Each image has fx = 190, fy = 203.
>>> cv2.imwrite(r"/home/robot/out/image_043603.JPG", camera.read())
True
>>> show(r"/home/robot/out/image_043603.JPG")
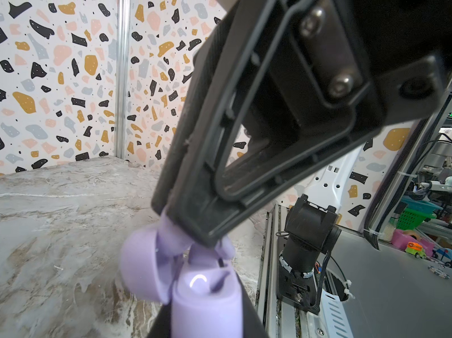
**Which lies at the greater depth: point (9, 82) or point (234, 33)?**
Point (9, 82).

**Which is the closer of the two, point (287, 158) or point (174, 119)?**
Point (287, 158).

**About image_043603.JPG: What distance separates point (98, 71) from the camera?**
690mm.

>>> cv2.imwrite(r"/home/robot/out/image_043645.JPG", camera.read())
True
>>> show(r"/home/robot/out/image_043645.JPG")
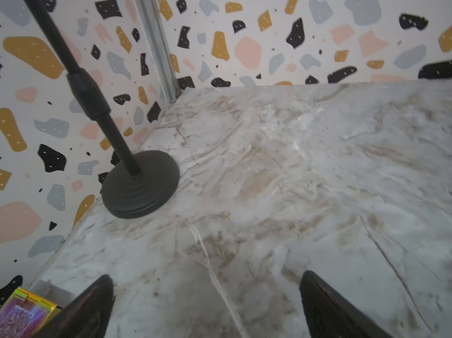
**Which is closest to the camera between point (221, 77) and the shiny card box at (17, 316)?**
The shiny card box at (17, 316).

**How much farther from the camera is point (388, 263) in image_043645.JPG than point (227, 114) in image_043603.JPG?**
125mm.

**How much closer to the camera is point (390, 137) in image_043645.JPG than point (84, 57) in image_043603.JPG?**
341mm.

